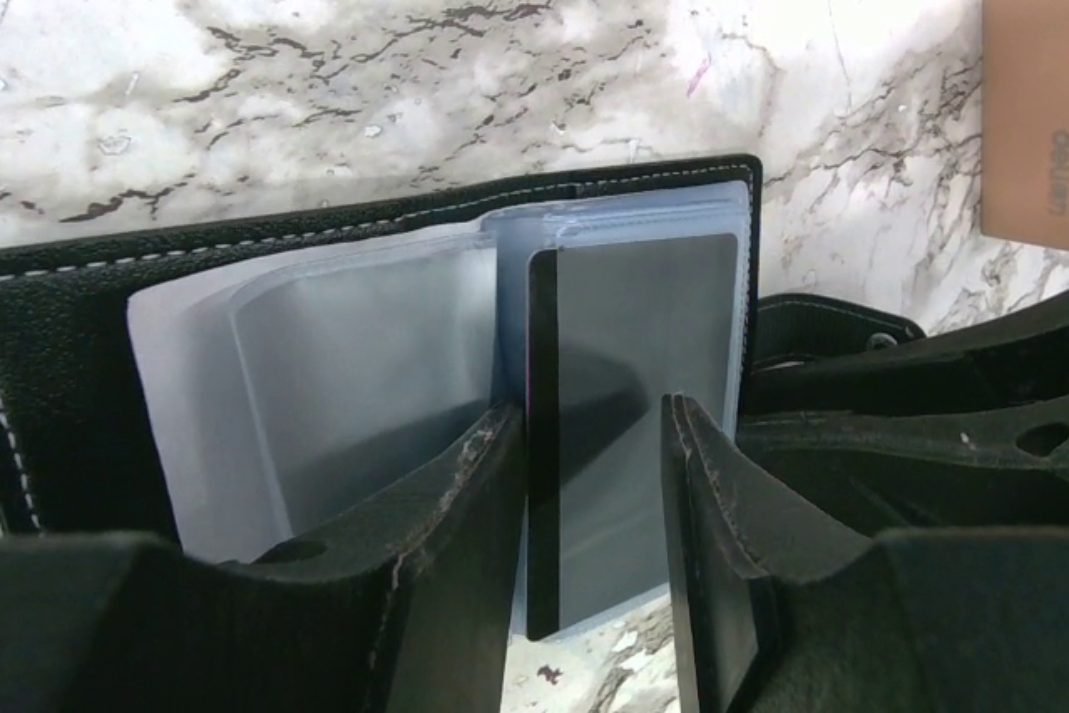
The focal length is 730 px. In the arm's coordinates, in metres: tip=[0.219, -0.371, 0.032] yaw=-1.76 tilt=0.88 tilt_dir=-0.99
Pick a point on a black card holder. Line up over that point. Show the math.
Black card holder: at (24, 302)
Spot straight below the gripper: (594, 409)
Offset right in the image ≈ -0.085 m
Offset up in the image ≈ 0.036 m
Image right, in the arm's axes = (cos(yaw), sin(yaw)) = (cos(-1.76), sin(-1.76)) = (-0.188, -0.982)
Image up, in the arm's axes = (-sin(yaw), cos(yaw)) = (0.982, -0.188)
Move = offset right × image right + offset up × image up = -0.085 × (-0.188, -0.982) + 0.036 × (0.982, -0.188) = (0.051, 0.077) m
New position = tip + move = (0.219, -0.371) + (0.051, 0.077) = (0.270, -0.294) m
Distance to move = √(0.051² + 0.077²) = 0.092 m
Lined up before the move (within 0.02 m)? 0.092 ≥ 0.02, so no
